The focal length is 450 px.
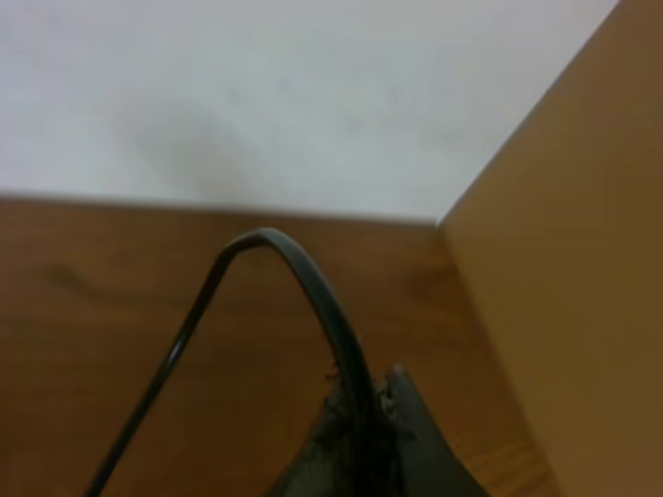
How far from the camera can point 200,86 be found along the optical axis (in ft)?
1.061

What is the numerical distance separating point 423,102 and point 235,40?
6.63 inches

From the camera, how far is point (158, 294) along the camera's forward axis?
1.193 feet

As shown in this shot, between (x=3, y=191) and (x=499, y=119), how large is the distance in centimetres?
42.8

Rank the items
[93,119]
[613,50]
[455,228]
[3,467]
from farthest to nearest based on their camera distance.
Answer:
[455,228] > [613,50] > [93,119] > [3,467]

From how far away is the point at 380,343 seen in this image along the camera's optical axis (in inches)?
16.29

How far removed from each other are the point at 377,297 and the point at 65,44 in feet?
1.039

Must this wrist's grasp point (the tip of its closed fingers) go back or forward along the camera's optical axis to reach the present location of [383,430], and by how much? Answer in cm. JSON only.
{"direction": "back", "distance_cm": 2.7}

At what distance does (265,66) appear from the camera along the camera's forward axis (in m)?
0.324

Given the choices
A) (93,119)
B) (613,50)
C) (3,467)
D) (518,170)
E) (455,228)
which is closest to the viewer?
(3,467)

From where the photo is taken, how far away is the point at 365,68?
0.345 metres

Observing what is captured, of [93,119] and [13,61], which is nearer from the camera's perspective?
[13,61]

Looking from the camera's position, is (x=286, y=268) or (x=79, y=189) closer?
(x=79, y=189)

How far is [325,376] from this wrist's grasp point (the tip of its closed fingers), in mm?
285

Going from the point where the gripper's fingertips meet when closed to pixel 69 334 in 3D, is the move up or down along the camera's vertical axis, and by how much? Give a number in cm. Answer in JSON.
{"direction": "down", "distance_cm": 2.5}

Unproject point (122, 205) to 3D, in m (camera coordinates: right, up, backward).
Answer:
(-0.179, 0.037, -0.398)

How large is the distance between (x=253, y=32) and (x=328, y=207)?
0.205 m

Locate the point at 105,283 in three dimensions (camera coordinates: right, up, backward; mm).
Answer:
(-171, -27, -354)

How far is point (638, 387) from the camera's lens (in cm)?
32.4

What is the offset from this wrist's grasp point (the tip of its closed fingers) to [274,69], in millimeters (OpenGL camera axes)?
(-48, 164, -232)

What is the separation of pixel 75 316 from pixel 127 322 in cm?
3.4

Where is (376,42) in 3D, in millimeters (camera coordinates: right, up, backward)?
(34, 153, -329)

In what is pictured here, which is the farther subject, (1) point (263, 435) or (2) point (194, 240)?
(2) point (194, 240)

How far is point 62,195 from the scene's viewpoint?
0.372 meters

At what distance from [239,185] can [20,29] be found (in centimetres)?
18.8

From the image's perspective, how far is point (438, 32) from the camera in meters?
0.334

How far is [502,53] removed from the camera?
1.196 ft
